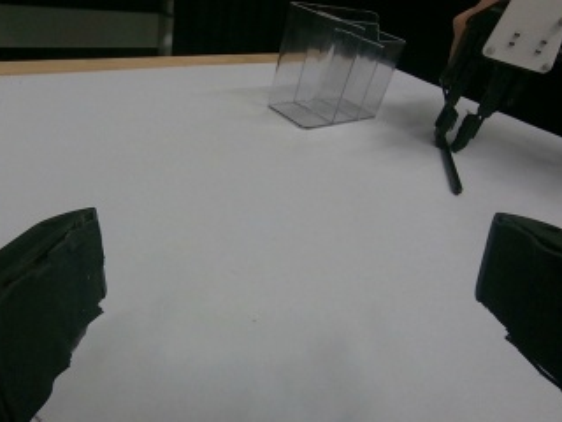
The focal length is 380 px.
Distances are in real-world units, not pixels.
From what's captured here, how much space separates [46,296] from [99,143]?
0.237m

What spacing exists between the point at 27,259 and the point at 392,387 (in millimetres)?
156

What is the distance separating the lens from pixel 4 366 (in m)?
0.054

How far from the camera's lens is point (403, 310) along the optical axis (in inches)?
8.23

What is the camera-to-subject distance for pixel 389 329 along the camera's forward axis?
0.642ft

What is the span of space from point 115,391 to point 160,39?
1815 millimetres

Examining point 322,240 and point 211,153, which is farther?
point 211,153

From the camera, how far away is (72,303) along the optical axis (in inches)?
2.86

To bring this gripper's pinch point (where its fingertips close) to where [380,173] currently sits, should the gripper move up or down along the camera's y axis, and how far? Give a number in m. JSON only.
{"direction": "up", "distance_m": 0.041}

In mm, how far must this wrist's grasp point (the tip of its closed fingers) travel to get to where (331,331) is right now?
91

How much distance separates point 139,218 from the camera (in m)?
0.217

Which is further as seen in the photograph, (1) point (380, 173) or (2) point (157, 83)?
(2) point (157, 83)

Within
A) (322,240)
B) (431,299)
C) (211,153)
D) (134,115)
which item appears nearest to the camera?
(431,299)

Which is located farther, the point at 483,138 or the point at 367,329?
the point at 483,138

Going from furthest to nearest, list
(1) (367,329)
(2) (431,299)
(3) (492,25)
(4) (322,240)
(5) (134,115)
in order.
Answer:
(3) (492,25), (5) (134,115), (4) (322,240), (2) (431,299), (1) (367,329)

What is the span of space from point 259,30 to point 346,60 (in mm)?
1816

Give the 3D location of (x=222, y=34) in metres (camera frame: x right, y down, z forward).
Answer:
(-0.297, -0.884, 1.888)

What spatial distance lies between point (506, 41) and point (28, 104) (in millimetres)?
397

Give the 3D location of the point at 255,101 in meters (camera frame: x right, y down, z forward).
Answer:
(-0.028, -0.119, 0.413)

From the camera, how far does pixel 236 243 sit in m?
0.221

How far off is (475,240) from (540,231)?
22.4cm

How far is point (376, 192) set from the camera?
310 millimetres

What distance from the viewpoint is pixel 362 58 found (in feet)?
1.227

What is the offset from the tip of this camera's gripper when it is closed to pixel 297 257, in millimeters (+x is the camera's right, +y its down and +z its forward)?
(8, 19, 109)

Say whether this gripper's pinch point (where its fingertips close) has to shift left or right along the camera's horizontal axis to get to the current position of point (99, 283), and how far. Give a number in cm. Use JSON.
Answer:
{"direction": "left", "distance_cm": 4.3}

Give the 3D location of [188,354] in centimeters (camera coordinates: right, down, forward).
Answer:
(-3.9, 6.0, 15.7)

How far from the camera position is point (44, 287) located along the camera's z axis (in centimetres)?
6.4
